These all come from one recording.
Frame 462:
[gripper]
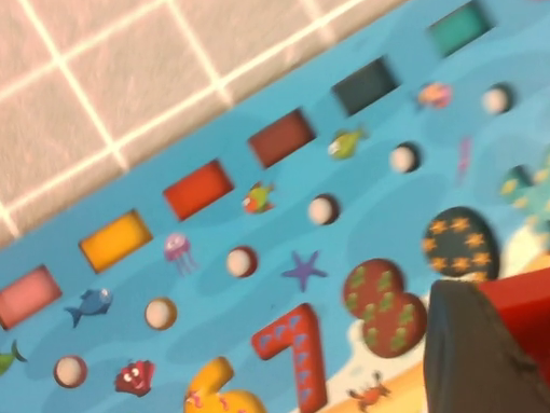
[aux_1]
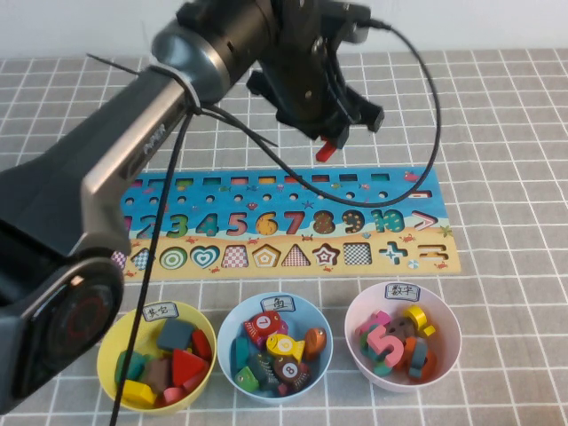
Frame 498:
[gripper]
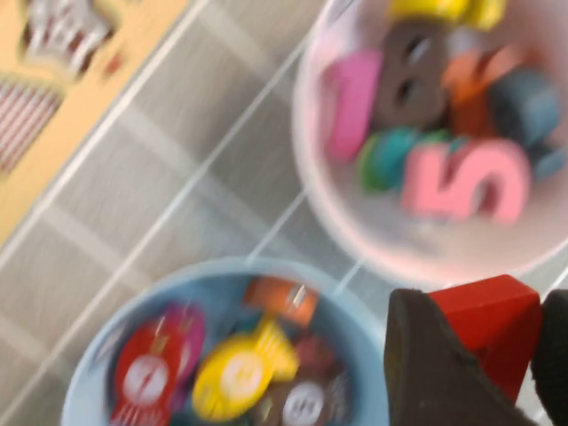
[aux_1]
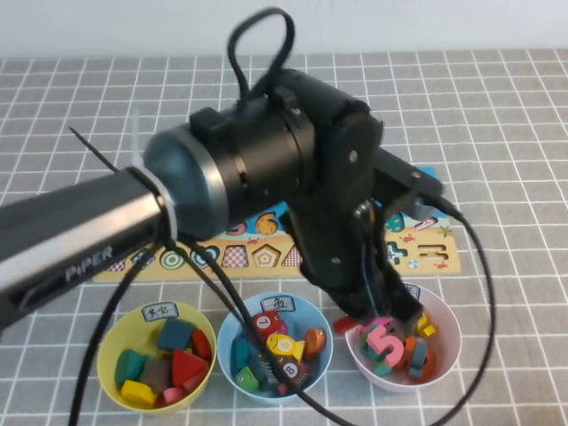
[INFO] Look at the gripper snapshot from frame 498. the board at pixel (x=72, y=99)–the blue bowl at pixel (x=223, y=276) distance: 91 mm
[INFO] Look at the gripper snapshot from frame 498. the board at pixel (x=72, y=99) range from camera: 211 mm
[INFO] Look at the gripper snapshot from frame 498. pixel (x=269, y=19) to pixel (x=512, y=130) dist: 103 mm
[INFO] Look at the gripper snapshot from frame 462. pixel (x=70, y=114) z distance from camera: 253 mm
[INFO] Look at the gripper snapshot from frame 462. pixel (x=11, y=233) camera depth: 251 mm
